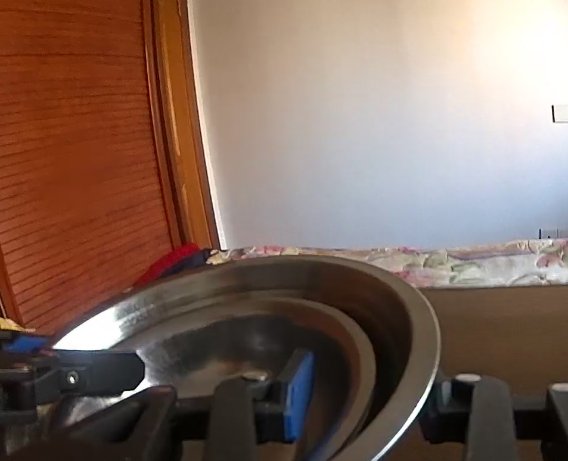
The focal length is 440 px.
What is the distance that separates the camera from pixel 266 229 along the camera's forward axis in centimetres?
247.0

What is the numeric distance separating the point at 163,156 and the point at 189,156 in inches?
38.64

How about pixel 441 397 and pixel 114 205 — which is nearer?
pixel 441 397

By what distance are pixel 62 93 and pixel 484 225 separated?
1.83 meters

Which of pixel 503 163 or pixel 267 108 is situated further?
pixel 267 108

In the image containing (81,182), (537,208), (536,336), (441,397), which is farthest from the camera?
(537,208)

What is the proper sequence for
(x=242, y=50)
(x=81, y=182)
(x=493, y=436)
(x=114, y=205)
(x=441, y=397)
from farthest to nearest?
(x=242, y=50), (x=114, y=205), (x=81, y=182), (x=441, y=397), (x=493, y=436)

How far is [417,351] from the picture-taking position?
108 mm

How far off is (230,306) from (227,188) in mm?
2355

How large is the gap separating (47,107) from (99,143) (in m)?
0.21

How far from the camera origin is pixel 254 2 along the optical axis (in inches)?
86.14

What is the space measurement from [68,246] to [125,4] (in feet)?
2.59

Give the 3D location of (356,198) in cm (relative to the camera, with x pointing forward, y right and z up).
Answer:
(219.9, 36.3, 16.4)

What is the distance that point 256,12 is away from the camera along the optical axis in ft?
7.21

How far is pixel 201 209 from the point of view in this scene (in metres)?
2.48

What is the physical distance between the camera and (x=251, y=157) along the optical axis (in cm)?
240.3

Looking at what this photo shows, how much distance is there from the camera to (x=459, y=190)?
1965mm

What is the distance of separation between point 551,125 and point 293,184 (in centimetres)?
133.0

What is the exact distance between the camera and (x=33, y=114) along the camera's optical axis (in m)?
0.99

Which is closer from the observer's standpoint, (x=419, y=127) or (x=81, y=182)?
(x=81, y=182)

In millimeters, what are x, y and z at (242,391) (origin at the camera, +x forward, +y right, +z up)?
(89, -9, -34)

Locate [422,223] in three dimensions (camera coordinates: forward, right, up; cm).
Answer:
(208.1, 67.3, 3.7)

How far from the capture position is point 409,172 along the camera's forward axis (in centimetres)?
205.4
